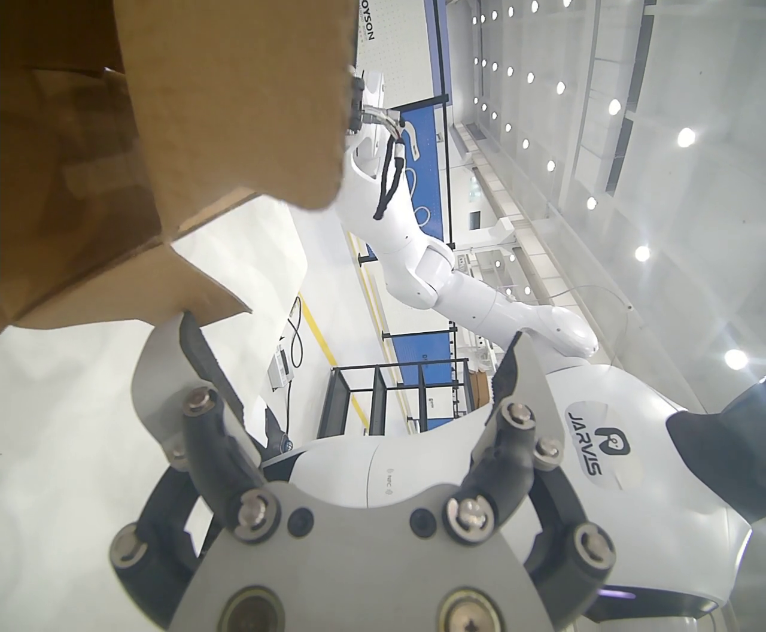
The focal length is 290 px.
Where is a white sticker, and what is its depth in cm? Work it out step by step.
Position in the image: (607, 459)
Endpoints: (583, 402), (622, 489)
Apparent size = sqrt((622 - 583)^2 + (489 - 402)^2) = 95 px
Actual size ≈ 9.7 cm
Depth = focal length * actual size / apparent size = 290 * 9.7 / 95 = 29.6 cm
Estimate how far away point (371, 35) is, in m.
2.036
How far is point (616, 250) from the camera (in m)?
3.915
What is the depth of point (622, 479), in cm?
27.0
